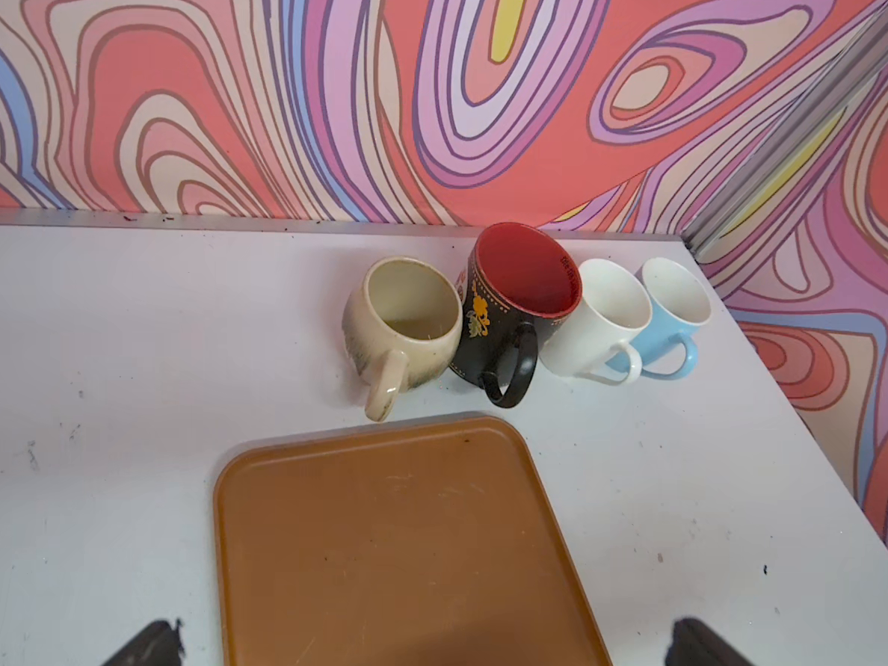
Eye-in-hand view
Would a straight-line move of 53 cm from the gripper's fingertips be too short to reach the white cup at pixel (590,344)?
No.
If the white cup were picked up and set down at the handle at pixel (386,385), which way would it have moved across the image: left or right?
Left.
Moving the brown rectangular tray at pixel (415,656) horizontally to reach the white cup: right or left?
Right.
